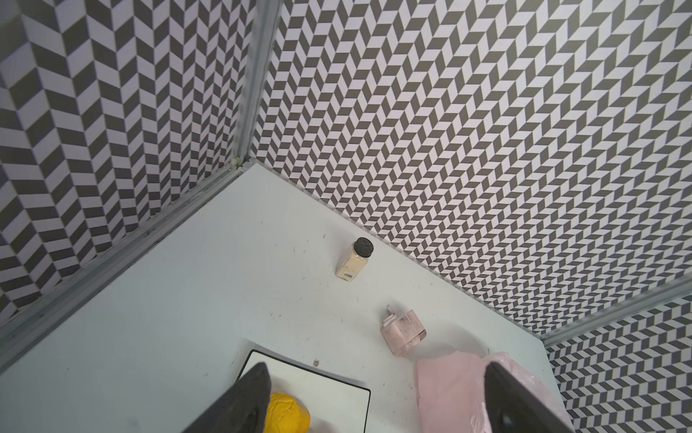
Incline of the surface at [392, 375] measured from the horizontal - 0°
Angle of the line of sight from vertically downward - 52°
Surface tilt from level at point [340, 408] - 7°
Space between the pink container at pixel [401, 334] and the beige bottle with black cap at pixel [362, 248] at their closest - 9.8 cm
